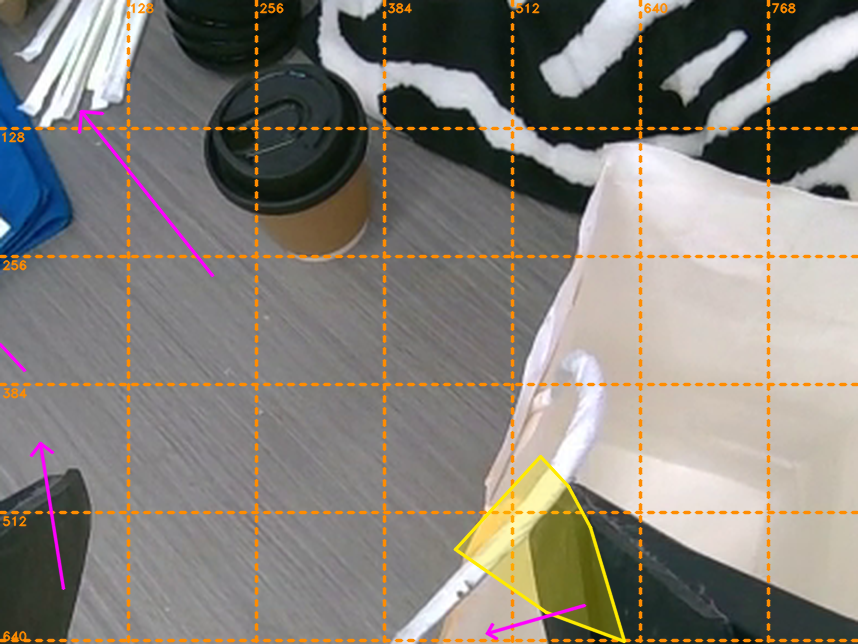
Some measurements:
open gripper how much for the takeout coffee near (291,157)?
roughly 0.106 m
